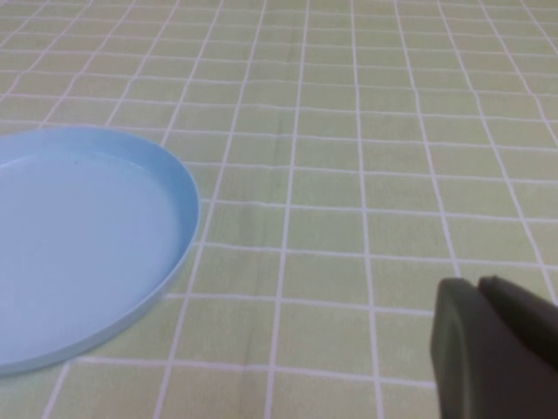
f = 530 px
depth check: pixel x=308, y=287 beyond pixel x=328, y=374?
a: No
b: Yes
Answer:
b
Say the depth of pixel x=291, y=66.
a: 911 millimeters
b: 498 millimeters
c: 1665 millimeters
Answer:
b
When you look at this photo, can you tell me which of the two, pixel x=182, y=405 or pixel x=370, y=183, is positioned farther away from the camera that took it?
a: pixel x=182, y=405
b: pixel x=370, y=183
Answer:
b
What depth would a depth sensor at the camera report for pixel x=282, y=210?
a: 347 millimeters
b: 973 millimeters
c: 581 millimeters
Answer:
a
